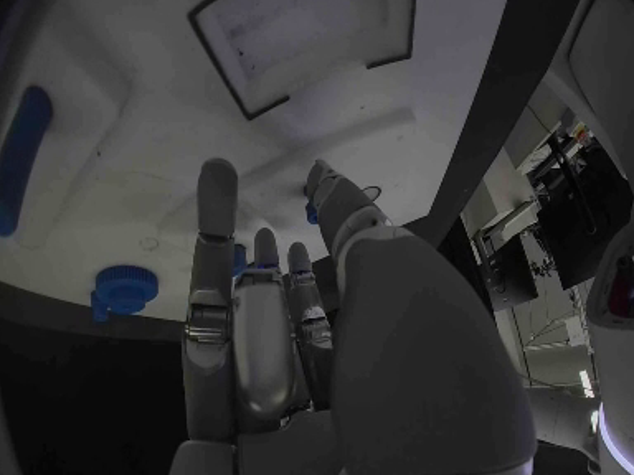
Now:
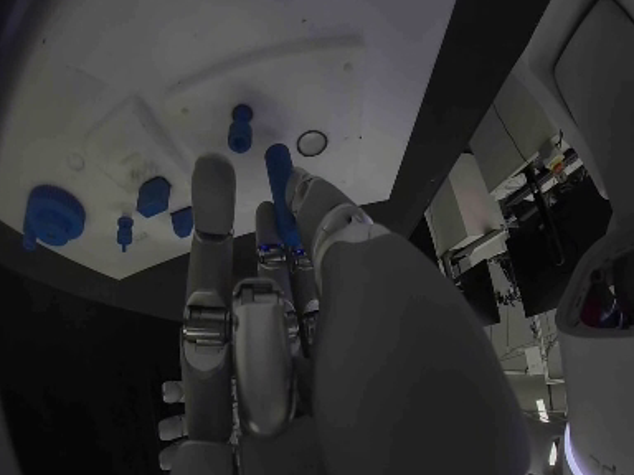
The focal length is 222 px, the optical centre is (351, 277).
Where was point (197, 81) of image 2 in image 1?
[269, 171]
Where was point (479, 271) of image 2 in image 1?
[513, 246]
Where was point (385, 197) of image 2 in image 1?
[425, 214]
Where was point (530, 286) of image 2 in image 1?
[564, 255]
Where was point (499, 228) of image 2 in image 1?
[529, 200]
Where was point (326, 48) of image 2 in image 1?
[381, 125]
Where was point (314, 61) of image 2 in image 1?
[372, 138]
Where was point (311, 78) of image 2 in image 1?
[369, 150]
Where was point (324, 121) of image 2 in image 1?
[378, 178]
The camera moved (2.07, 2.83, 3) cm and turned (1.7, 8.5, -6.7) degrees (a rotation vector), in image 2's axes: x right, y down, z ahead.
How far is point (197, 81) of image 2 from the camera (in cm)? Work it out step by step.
In image 1: (269, 171)
Lens distortion: too large to triangulate
Depth ≈ 7.9 cm
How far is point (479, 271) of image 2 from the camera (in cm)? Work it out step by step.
In image 1: (513, 246)
Lens distortion: too large to triangulate
Depth ≈ 136.4 cm
